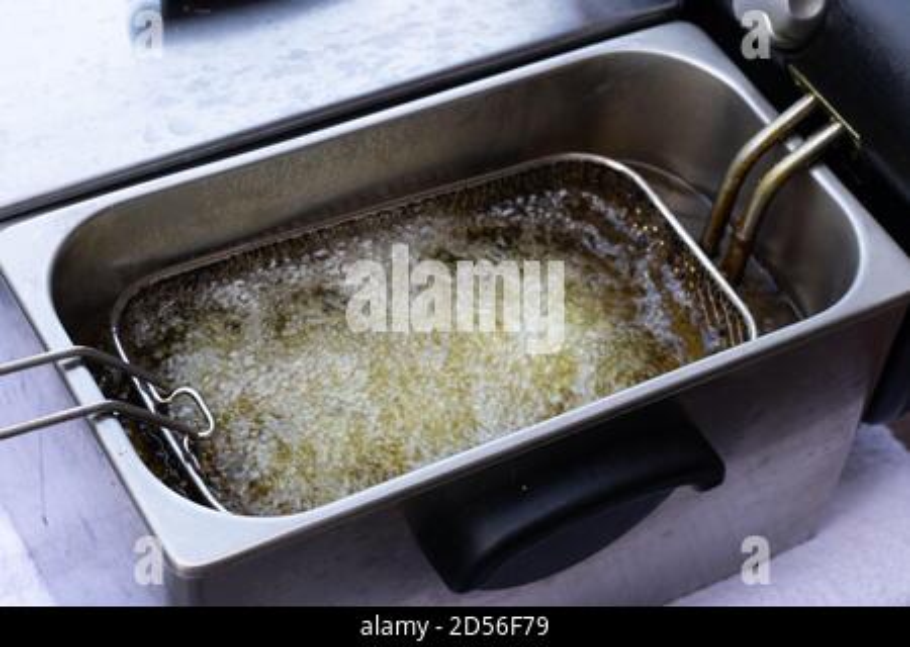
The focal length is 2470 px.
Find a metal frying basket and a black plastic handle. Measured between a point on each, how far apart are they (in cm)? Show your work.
Metal frying basket: at (488, 191), depth ≈ 91.6 cm
Black plastic handle: at (559, 498), depth ≈ 79.1 cm
Gap across the image ≈ 10.7 cm
Depth gap = 91.6 - 79.1 = 12.5 cm
Total distance = sqrt(gap across the image^2 + depth gap^2) = sqrt(10.7^2 + 12.5^2) = 16.5 cm
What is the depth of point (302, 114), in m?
0.874
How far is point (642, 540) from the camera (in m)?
0.860
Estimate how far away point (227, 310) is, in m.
0.875
